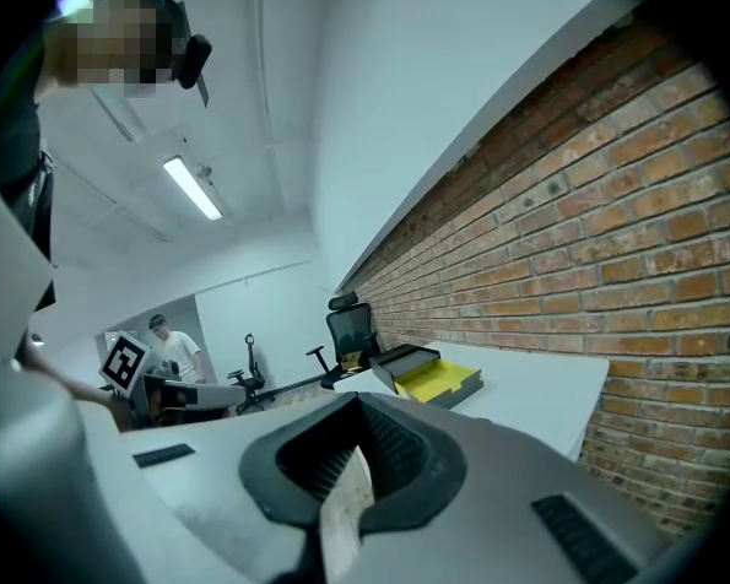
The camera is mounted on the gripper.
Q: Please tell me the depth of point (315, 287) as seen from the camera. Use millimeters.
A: 3164mm
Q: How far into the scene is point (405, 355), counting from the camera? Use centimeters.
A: 73cm
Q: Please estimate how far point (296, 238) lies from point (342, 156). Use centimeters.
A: 235cm
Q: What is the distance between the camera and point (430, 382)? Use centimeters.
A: 56cm
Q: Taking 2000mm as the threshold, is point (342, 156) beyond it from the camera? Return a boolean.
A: false
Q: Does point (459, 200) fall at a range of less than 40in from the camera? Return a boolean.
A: true
